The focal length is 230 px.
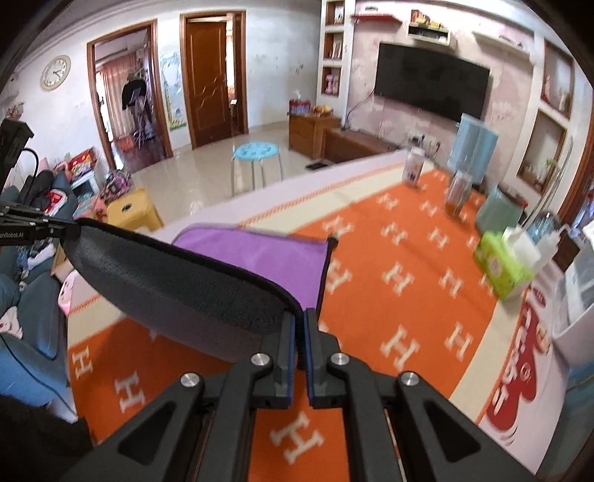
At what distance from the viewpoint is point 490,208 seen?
399 millimetres

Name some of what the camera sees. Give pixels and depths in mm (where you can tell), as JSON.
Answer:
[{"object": "towel", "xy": [275, 256], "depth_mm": 364}, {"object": "blue container", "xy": [472, 148], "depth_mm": 458}, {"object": "white bottle", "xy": [414, 165], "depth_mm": 537}, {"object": "glass jar", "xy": [457, 197]}, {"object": "green tissue box", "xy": [505, 267]}]

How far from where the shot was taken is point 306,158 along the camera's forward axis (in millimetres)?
2404

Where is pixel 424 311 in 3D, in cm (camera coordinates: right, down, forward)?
(19.4, 8.7, 30.3)

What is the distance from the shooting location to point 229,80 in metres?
2.664

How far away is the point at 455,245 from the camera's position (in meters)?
0.409

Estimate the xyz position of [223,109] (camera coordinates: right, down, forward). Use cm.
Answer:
(-116.6, -229.0, 289.5)

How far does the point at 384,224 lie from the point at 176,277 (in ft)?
1.329

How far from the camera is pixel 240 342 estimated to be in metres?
0.144

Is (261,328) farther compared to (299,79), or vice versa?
(299,79)

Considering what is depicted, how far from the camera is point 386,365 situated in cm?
24.9

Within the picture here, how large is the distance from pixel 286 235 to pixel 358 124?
2.435m

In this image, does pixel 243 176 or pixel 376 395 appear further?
pixel 243 176

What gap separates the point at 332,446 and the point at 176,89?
3.389 metres

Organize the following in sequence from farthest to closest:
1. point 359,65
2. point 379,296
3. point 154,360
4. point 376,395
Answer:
1. point 359,65
2. point 379,296
3. point 154,360
4. point 376,395

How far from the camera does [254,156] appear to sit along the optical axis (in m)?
1.333

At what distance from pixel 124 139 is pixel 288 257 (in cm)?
504.5

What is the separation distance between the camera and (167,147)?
2.496 metres
